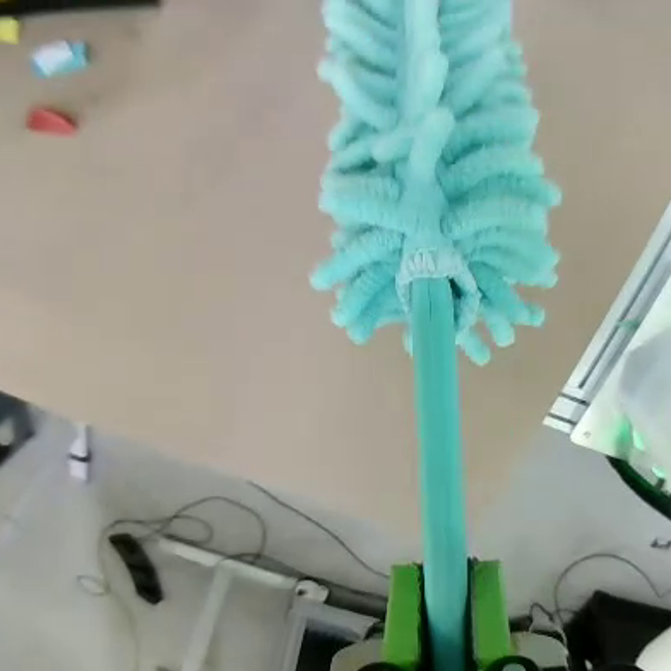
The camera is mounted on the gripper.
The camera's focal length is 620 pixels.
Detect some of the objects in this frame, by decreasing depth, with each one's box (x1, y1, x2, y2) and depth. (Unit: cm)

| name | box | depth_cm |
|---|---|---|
| black power strip | [108, 532, 164, 606] | 210.8 |
| red block | [26, 108, 77, 135] | 38.8 |
| light blue block | [31, 39, 89, 79] | 36.2 |

